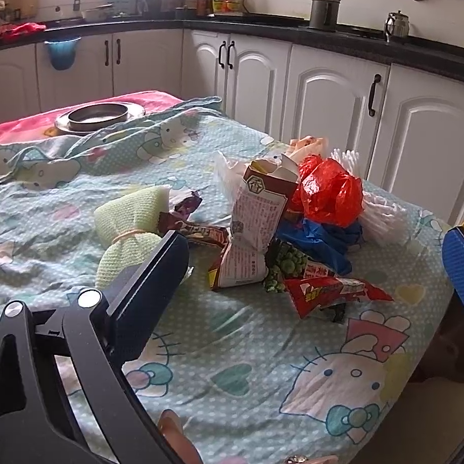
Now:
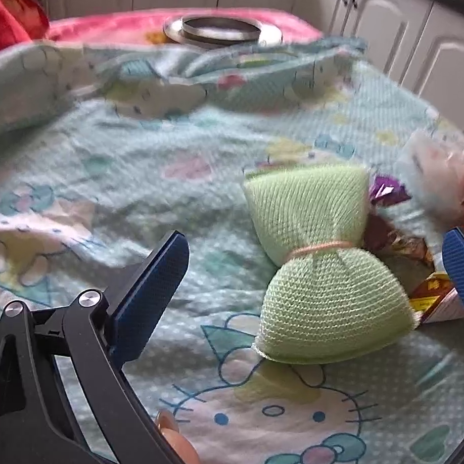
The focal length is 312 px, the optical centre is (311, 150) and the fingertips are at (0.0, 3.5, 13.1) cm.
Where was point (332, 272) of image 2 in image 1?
[130, 248]
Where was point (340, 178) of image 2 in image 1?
[142, 194]
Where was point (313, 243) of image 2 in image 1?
[121, 233]
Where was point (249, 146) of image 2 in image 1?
[106, 194]
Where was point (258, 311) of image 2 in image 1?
[101, 285]
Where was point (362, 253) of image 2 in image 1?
[149, 234]
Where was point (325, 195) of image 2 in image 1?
[131, 207]
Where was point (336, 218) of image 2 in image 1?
[135, 217]
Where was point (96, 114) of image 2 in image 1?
[10, 191]
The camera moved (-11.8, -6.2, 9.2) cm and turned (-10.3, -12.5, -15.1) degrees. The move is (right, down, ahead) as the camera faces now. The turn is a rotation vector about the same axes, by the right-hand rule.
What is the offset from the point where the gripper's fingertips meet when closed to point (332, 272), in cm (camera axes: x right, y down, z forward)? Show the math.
Match in image 1: (130, 248)
Lens distortion: too large to triangulate
Depth by eye: about 15.6 cm
Right of the camera: about 1.1 cm
Down from the camera: about 6.5 cm
Offset = (right, down, depth) - fingertips = (1.1, 6.5, 15.6) - (0.0, 3.5, 13.1) = (1.1, 3.0, 2.5) cm
Would closing now pinch that exact spot? no
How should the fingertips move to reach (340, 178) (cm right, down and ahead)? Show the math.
Match in image 1: (142, 194)
Lens distortion: too large to triangulate
Depth by eye: about 20.2 cm
Right of the camera = (x - centre x) * depth / focal length = (340 - 311) * 20.2 / 312 = 1.9 cm
Down from the camera = (y - centre y) * depth / focal length = (178 - 150) * 20.2 / 312 = 1.8 cm
Offset = (right, down, depth) - fingertips = (1.9, 1.8, 20.2) - (0.0, 3.5, 13.1) = (1.9, -1.7, 7.1) cm
Would closing now pinch that exact spot? no
